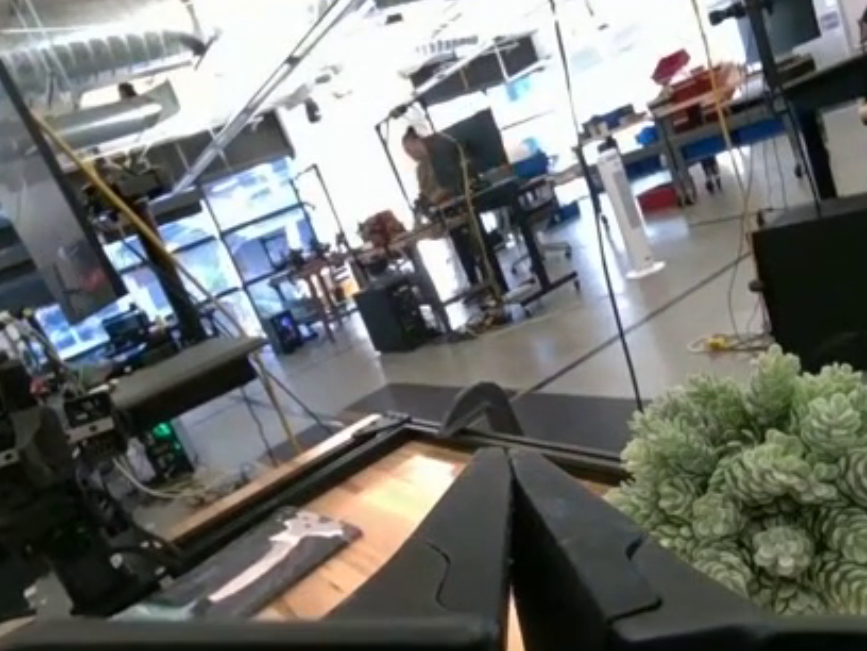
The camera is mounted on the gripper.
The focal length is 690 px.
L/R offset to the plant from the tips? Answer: right by 12.5 centimeters
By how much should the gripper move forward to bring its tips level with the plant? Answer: approximately 13.4 centimeters
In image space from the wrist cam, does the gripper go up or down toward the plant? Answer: down
